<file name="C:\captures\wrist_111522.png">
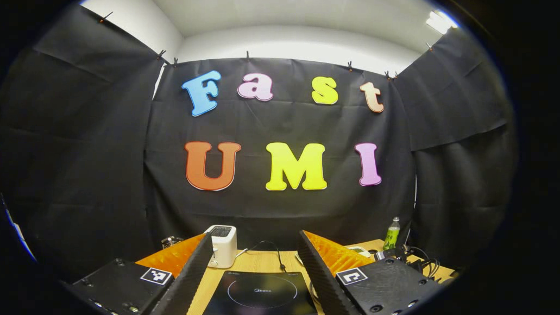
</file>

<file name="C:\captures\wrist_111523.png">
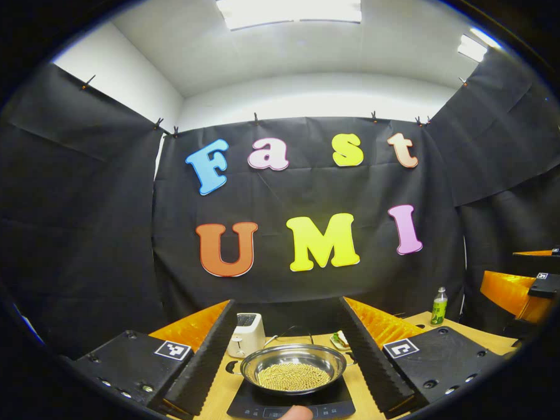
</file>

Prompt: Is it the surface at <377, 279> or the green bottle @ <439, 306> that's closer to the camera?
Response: the green bottle @ <439, 306>

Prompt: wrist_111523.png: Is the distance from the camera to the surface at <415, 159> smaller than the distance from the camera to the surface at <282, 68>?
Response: yes

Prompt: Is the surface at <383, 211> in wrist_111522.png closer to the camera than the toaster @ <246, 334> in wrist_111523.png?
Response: no

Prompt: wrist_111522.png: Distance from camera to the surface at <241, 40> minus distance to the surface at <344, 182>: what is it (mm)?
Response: approximately 462 millimetres

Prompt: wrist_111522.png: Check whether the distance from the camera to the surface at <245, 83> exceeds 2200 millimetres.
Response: no

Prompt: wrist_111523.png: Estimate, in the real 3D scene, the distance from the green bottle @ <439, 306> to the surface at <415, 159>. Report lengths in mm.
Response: approximately 986 millimetres

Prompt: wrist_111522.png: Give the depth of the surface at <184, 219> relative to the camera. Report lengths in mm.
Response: approximately 775 millimetres

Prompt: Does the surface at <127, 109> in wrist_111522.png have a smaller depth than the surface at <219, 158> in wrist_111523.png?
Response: yes

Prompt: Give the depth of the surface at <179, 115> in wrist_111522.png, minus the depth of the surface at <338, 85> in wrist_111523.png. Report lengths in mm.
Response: -804 millimetres

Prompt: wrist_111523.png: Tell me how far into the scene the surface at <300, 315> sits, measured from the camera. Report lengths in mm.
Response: approximately 801 millimetres

